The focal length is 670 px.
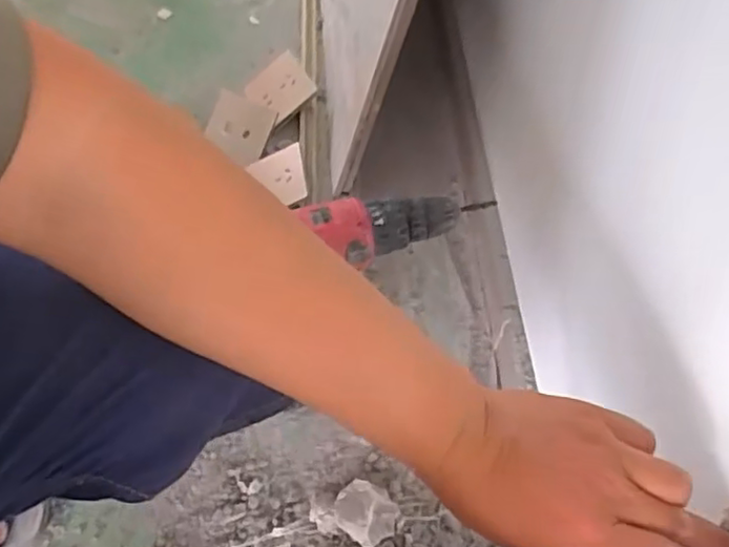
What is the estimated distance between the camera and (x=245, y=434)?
0.685 m

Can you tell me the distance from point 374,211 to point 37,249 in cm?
33.3

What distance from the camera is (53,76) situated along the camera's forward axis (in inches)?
8.90

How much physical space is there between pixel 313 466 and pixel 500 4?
55.5 cm

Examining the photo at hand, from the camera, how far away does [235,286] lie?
264 mm

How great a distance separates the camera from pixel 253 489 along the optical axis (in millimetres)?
661

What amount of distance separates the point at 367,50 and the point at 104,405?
60.4 cm

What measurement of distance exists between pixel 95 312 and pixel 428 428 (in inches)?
6.79

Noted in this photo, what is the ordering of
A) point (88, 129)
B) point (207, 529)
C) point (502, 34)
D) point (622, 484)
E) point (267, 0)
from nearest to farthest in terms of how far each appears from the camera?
point (88, 129), point (622, 484), point (207, 529), point (502, 34), point (267, 0)

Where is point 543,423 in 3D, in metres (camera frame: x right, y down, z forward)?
(0.092, 0.077, 0.347)

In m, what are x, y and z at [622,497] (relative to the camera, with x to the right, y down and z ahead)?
(0.122, 0.106, 0.321)

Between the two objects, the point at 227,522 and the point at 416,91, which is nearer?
the point at 227,522

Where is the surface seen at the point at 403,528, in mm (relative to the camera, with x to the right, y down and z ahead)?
(37, 242, 637)

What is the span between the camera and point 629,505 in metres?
0.325

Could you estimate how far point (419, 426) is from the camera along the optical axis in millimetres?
323

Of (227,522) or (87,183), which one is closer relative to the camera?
(87,183)

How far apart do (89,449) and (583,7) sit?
65.2 centimetres

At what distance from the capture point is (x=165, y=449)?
0.354m

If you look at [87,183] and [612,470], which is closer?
[87,183]

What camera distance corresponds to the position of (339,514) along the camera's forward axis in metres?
0.637

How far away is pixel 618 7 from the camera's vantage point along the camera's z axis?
69.2cm

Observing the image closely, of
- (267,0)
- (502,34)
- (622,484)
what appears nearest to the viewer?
(622,484)

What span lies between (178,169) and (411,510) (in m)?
0.504
